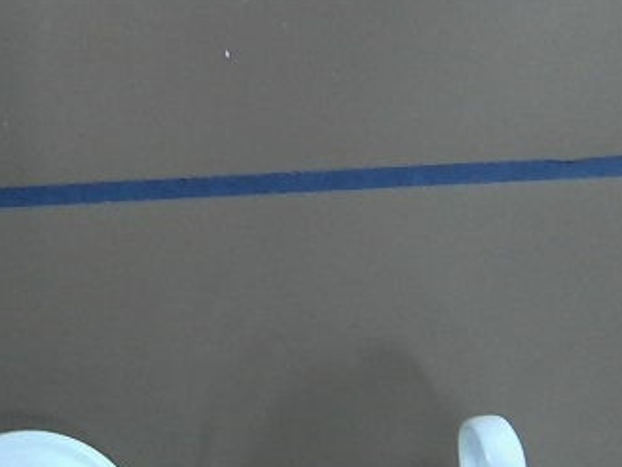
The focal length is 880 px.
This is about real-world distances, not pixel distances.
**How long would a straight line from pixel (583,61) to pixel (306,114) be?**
0.129 m

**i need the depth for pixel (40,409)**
0.386 m

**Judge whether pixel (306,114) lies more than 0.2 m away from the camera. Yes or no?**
Yes

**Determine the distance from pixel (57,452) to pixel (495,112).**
0.248 m

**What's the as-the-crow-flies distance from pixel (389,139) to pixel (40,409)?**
0.199 m

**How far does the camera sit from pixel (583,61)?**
0.413 m

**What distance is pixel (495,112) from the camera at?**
0.409 m

